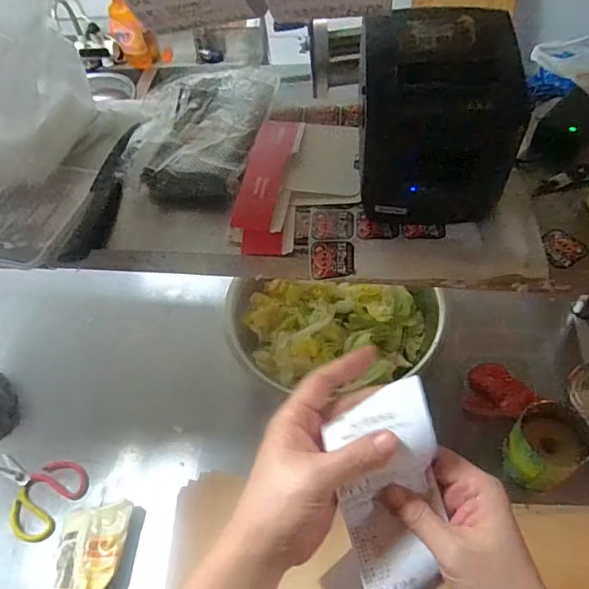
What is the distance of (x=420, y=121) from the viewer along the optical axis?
461mm

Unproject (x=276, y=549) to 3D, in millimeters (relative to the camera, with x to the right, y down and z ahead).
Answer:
(-12, 172, 307)

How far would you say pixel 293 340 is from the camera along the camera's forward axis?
82.6 centimetres

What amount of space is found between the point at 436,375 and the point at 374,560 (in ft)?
1.71

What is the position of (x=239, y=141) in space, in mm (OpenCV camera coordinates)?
(-65, -181, 586)

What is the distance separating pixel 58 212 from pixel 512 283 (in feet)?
1.68

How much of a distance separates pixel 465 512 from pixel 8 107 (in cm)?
55.9

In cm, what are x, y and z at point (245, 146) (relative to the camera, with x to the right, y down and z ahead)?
(-5.7, -17.5, 58.4)

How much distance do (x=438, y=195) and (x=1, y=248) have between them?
18.91 inches

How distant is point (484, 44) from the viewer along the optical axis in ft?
1.41

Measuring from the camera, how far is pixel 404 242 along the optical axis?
49.8 centimetres

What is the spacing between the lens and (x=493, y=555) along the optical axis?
315mm

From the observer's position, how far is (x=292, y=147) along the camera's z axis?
566 mm

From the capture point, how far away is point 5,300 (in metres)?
1.06

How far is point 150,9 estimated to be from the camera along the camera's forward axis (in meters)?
0.33

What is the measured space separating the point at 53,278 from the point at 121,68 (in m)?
1.19

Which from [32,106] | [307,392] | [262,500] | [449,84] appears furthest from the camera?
[32,106]

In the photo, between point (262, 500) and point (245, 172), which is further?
point (245, 172)

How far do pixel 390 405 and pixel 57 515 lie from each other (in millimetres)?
672

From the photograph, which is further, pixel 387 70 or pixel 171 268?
pixel 171 268

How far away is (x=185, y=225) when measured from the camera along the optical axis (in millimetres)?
565

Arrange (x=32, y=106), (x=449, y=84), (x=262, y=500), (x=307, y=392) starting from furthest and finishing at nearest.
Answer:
(x=32, y=106), (x=449, y=84), (x=307, y=392), (x=262, y=500)

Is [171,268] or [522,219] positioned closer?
[522,219]
